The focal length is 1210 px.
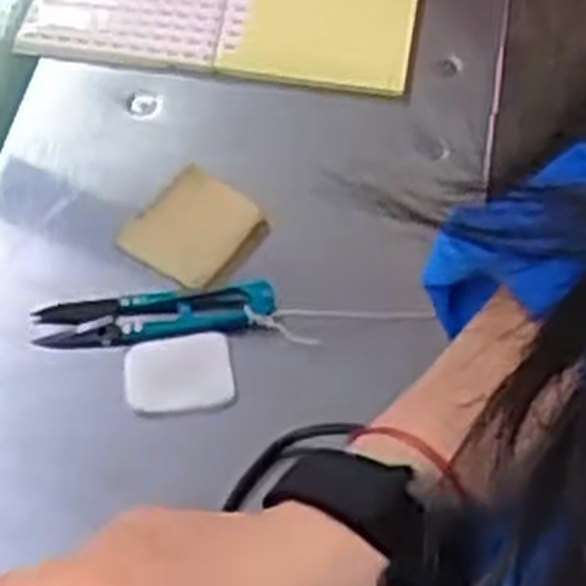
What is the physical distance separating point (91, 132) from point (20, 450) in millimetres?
176

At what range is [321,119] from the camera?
0.616 meters

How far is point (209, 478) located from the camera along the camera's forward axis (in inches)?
20.09

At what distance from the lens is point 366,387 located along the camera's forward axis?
52.4cm

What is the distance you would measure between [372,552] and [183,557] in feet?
0.189

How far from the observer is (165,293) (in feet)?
1.806

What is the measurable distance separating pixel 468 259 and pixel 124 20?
0.925 feet

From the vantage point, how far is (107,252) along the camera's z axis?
56.6cm

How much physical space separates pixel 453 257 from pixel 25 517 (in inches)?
8.06

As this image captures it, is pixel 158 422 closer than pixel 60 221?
Yes

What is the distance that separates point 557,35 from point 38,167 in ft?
3.582

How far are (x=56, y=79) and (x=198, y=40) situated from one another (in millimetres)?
79

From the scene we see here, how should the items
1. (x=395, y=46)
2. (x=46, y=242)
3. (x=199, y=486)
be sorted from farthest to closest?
(x=395, y=46)
(x=46, y=242)
(x=199, y=486)

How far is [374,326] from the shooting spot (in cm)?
54.4

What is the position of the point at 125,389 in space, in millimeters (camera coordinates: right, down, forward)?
(-73, 42, 527)

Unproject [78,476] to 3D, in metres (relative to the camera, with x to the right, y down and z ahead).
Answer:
(-0.091, 0.077, 0.507)

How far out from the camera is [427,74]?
0.639 metres

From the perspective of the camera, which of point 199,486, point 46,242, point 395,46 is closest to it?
point 199,486

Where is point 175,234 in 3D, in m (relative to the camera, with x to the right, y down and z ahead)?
(-0.056, -0.028, 0.575)

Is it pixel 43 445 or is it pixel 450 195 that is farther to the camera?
pixel 450 195

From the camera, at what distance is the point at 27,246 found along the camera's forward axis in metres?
0.561

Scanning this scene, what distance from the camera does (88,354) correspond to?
1.760 ft

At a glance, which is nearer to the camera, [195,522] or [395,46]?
[195,522]
